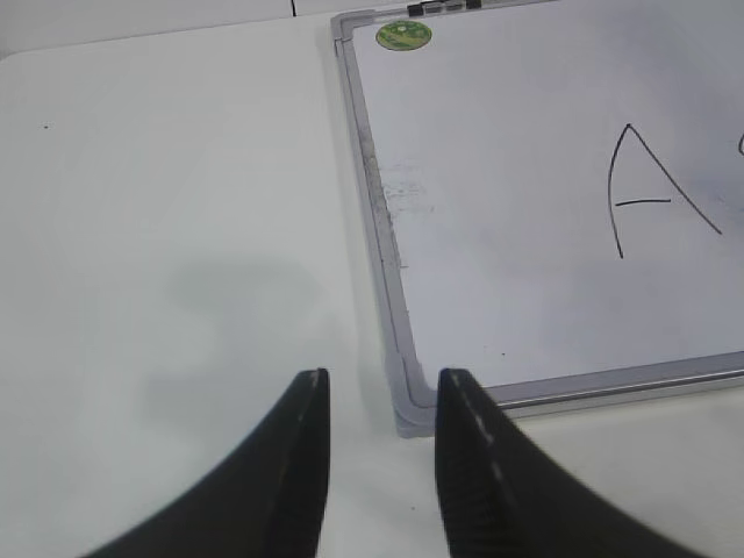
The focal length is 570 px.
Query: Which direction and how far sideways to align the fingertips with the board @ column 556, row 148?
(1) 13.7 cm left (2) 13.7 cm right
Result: (2) 13.7 cm right
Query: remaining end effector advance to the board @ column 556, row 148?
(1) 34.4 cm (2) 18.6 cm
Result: (1) 34.4 cm
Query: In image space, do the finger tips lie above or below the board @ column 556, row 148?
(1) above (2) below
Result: (2) below
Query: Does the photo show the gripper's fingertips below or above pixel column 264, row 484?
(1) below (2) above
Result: (2) above
